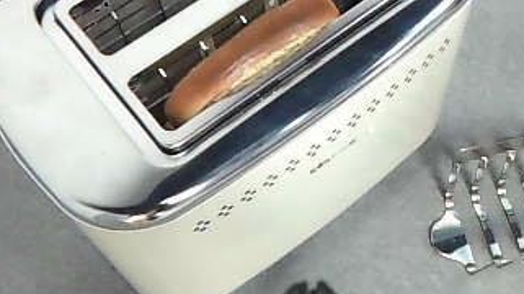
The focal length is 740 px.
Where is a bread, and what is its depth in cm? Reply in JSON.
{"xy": [284, 28], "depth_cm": 34.7}
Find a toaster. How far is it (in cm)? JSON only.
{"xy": [196, 203], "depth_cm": 33.0}
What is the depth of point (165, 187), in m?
0.325
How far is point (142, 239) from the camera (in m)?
0.338
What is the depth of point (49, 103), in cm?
34.3
